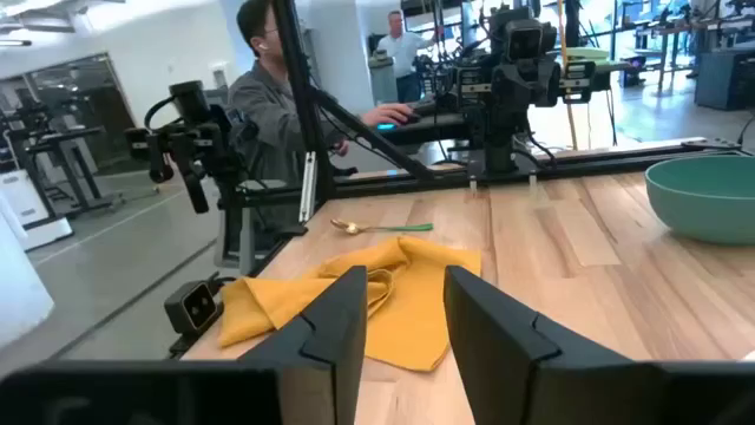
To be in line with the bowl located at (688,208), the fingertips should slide 32.5 centimetres to the right.
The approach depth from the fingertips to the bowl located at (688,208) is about 28.4 centimetres.
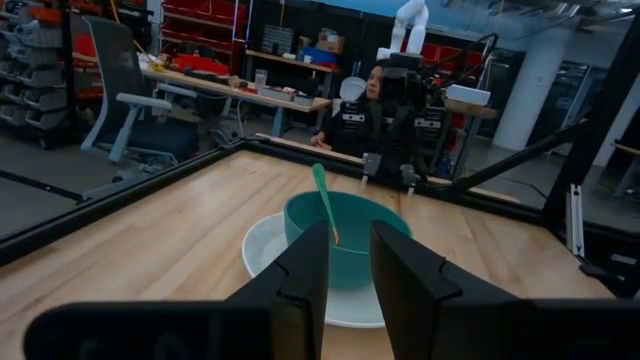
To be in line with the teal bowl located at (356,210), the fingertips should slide 3.5 centimetres to the right.
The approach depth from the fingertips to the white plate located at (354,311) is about 17.8 centimetres.
